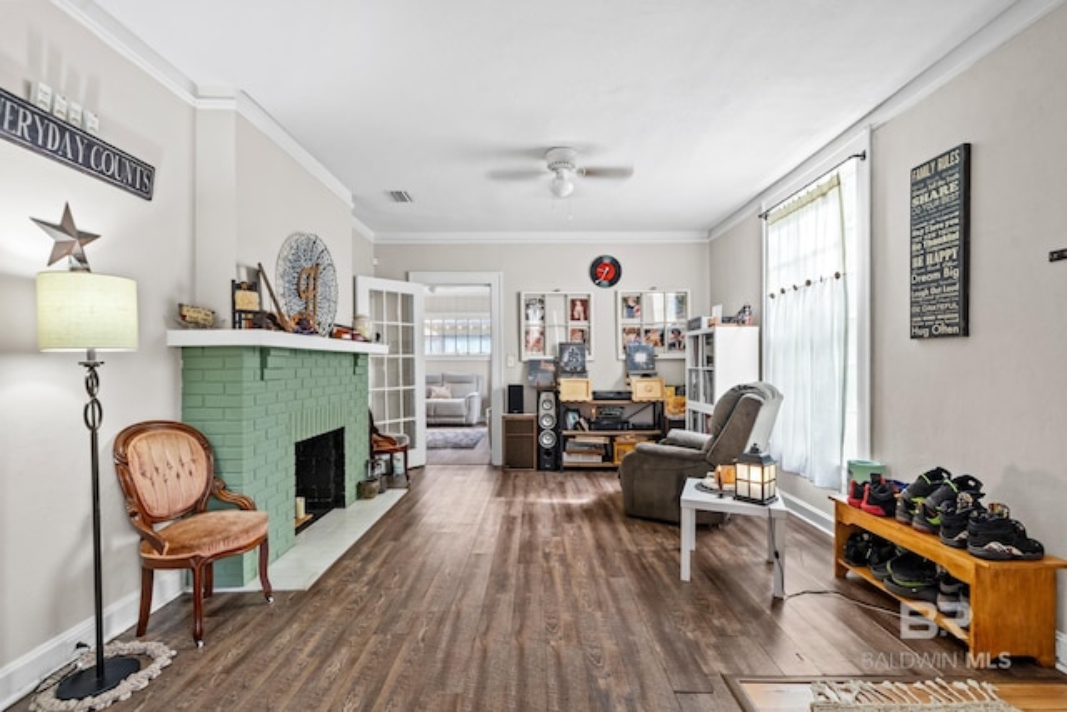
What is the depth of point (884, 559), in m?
2.660
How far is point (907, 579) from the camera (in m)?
2.424
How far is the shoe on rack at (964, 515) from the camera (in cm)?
221.1
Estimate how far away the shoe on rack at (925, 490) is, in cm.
247.3
